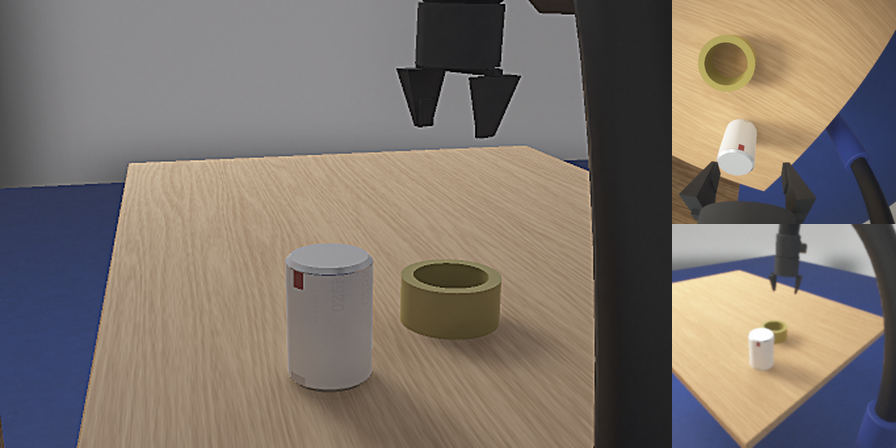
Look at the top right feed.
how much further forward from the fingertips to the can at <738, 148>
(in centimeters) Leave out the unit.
10.8

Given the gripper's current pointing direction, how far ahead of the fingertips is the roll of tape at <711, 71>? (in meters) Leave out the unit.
0.184

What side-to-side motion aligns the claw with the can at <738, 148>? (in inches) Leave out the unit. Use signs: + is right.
-1.2

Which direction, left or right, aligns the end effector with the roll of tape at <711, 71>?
left

